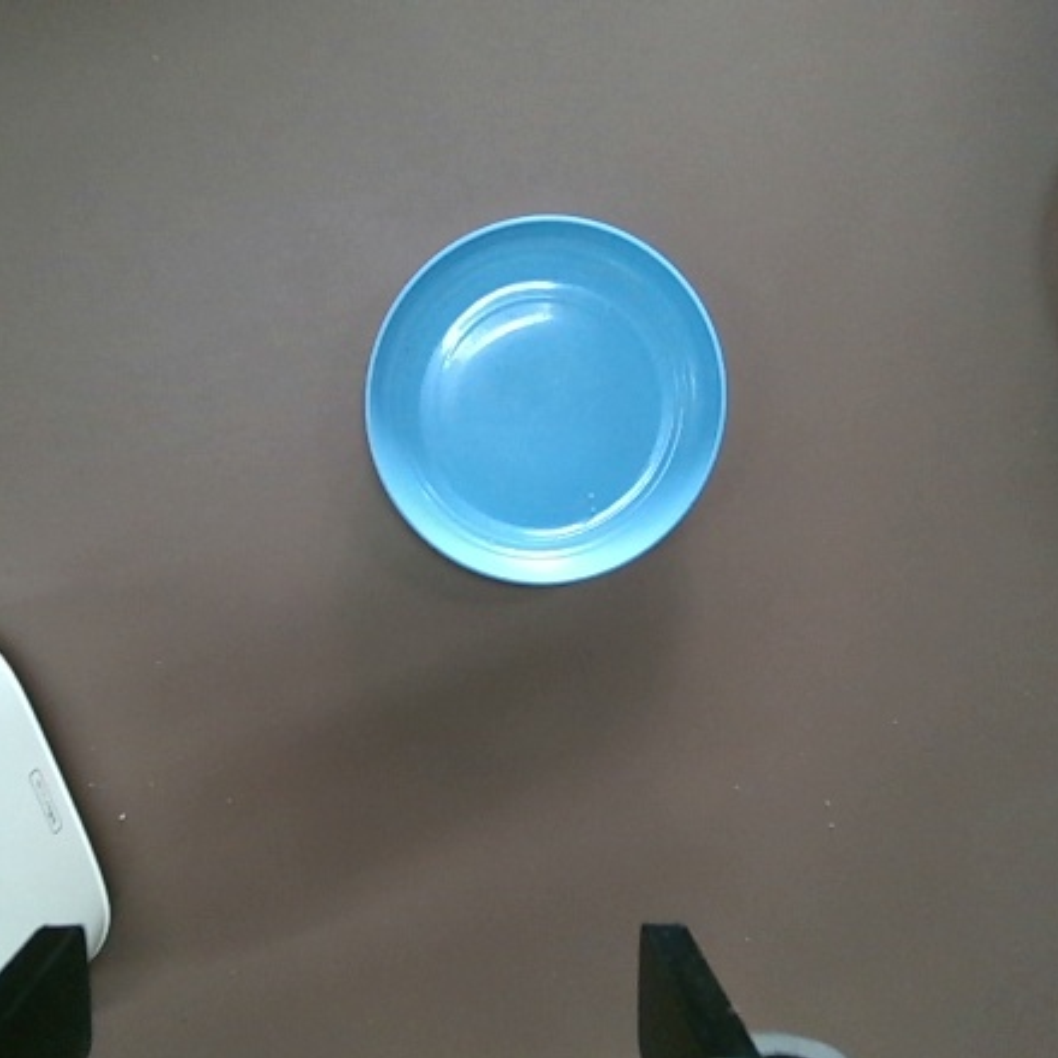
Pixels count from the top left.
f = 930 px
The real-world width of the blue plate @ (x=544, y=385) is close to 196 mm.
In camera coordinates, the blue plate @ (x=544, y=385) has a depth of 524 mm.
